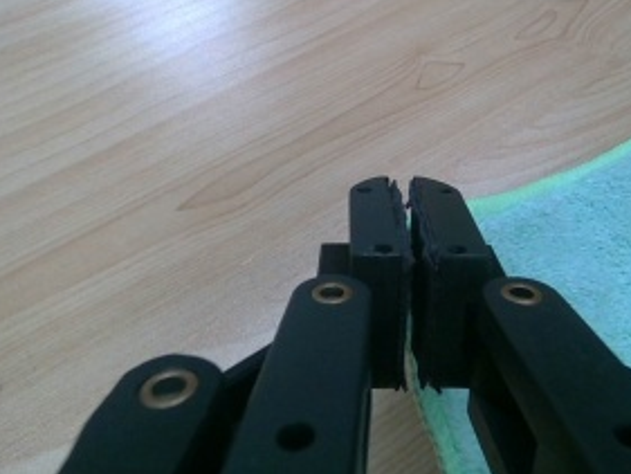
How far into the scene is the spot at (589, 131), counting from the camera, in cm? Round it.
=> about 22 centimetres
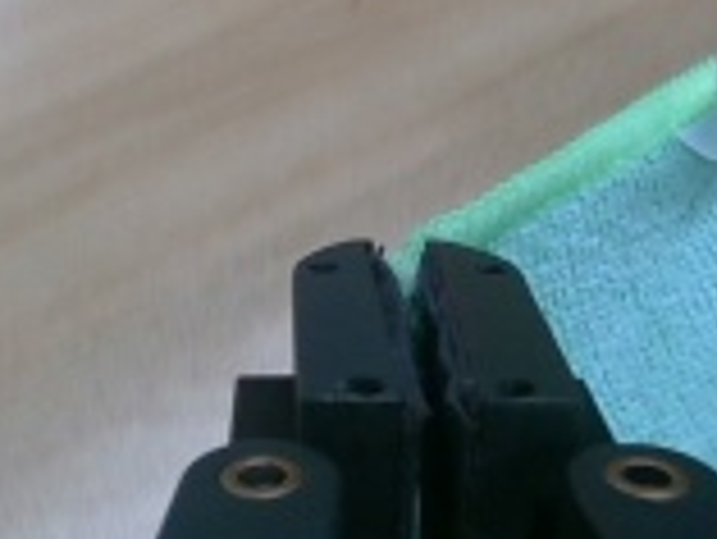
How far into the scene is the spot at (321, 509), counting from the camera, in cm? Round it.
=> about 7 centimetres
